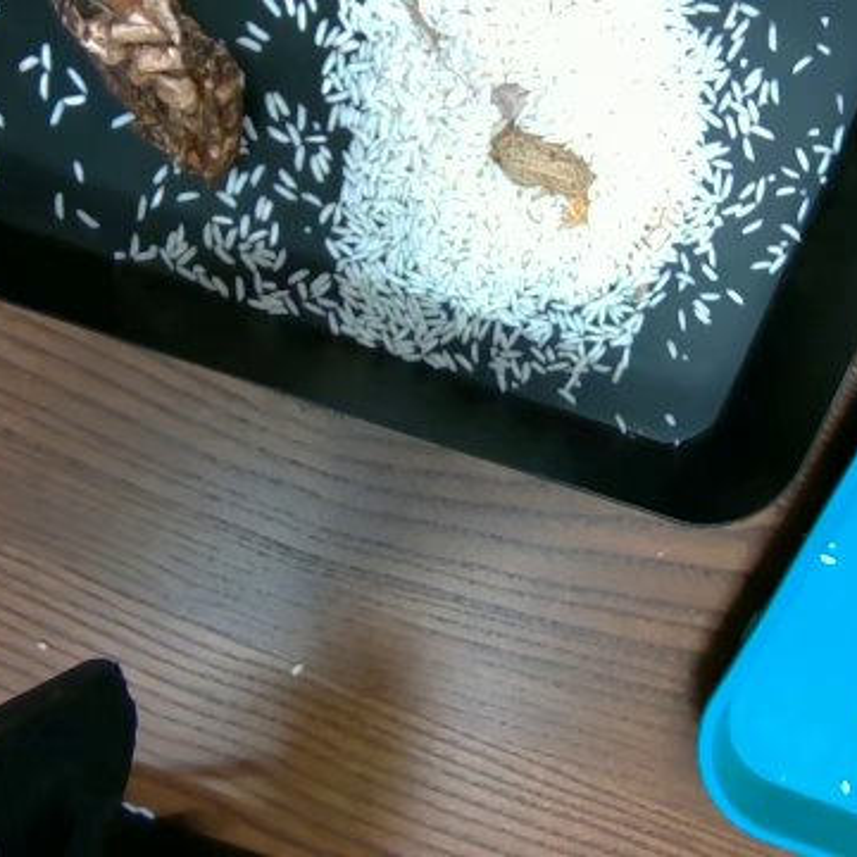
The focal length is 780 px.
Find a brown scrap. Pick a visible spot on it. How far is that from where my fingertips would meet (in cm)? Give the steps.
Where the fingertips would meet: pixel (497, 704), depth ≈ 9.5 cm
Brown scrap: pixel (541, 165), depth ≈ 20.6 cm
Forward = object depth - fingertip depth = 20.6 - 9.5 = 11.1 cm
Right of the fingertips ≈ 1.1 cm
Down from the fingertips ≈ -10.5 cm
Straight-line distance = √(forward² + right² + down²) = √(11.1² + 1.1² + (-10.5)²) = 15.3 cm
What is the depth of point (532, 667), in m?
0.269
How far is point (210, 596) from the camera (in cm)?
25.6
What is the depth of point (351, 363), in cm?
22.2
